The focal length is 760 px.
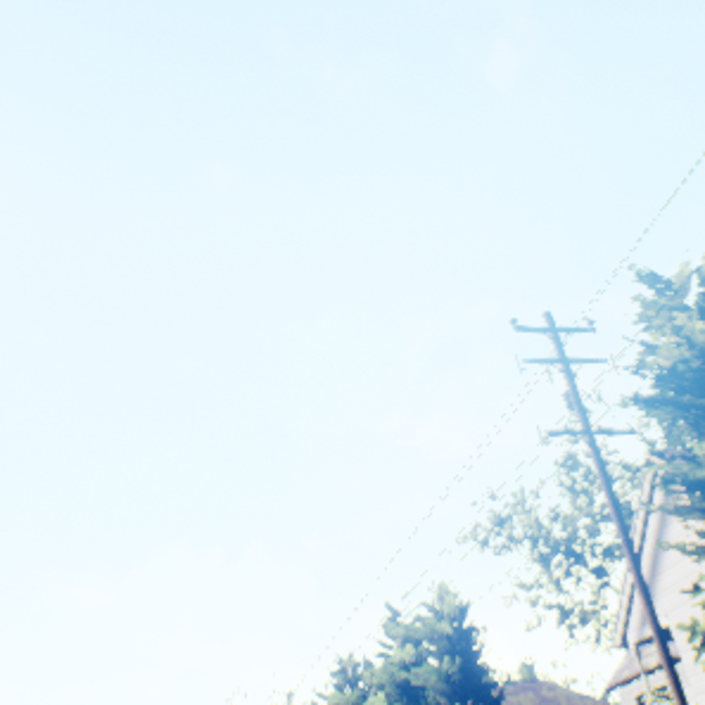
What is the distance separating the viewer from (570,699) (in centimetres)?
6332

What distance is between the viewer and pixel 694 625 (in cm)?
1423

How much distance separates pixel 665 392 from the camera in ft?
51.0

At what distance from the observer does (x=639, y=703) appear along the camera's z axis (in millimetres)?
33762

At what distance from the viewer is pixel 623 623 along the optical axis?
25.8 metres

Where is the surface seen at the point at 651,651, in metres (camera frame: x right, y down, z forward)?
(13.13, 12.99, 33.85)

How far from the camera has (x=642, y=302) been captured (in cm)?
1618

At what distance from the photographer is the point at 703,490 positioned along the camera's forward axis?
14.1 meters

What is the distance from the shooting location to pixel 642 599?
13.8 meters

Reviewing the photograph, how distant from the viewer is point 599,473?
593 inches

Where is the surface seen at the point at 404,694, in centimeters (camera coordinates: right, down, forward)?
(224, 1423, 3265)
